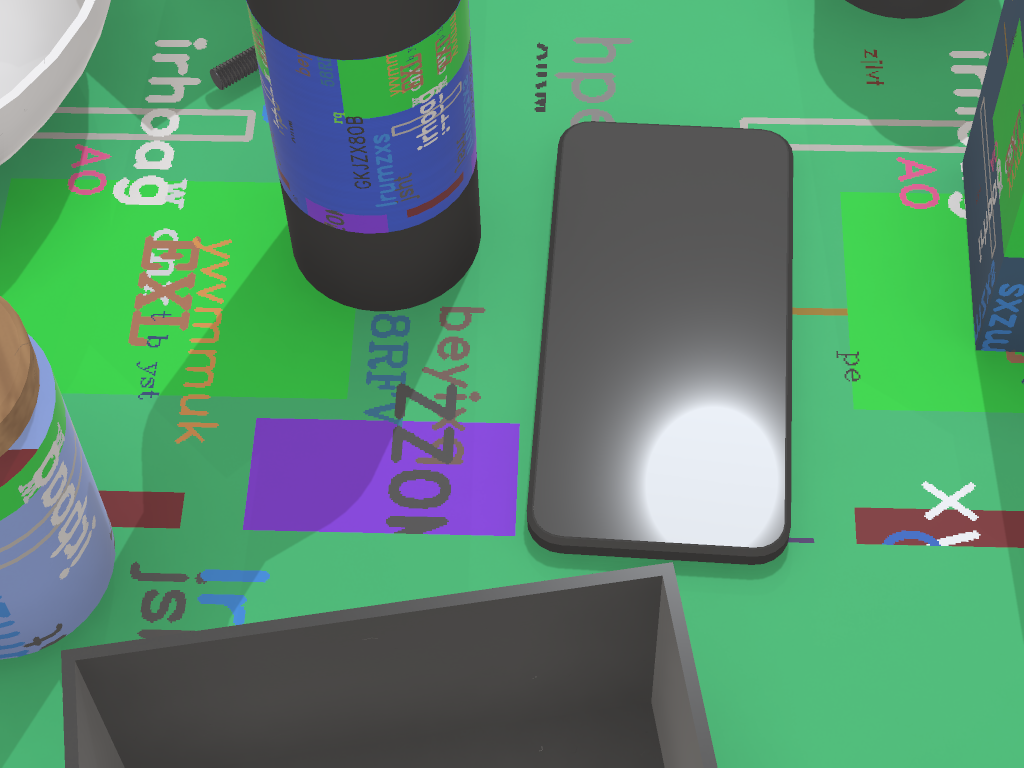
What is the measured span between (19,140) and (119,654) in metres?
0.196

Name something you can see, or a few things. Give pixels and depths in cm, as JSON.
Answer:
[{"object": "phone", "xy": [666, 346], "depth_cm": 61.4}]

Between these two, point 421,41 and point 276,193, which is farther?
point 276,193

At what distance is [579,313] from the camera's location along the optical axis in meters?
0.621

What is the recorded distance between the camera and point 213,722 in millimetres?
527

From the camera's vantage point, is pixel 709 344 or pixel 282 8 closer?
pixel 282 8

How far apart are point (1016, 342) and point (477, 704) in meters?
0.201

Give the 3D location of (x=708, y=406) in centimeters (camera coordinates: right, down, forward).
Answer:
(5.8, 0.7, 60.2)

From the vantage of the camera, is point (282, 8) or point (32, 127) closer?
point (282, 8)

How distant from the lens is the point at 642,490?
1.927 feet

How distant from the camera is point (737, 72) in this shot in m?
0.683

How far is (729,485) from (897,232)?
0.113 meters

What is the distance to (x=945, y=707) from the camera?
21.98 inches

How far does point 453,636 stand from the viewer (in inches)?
19.92

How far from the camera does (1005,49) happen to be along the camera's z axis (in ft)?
1.939

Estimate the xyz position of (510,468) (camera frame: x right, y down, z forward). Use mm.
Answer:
(0, 25, 602)

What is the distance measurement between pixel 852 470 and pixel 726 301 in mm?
65

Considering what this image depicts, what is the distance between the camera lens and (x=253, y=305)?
0.635 m
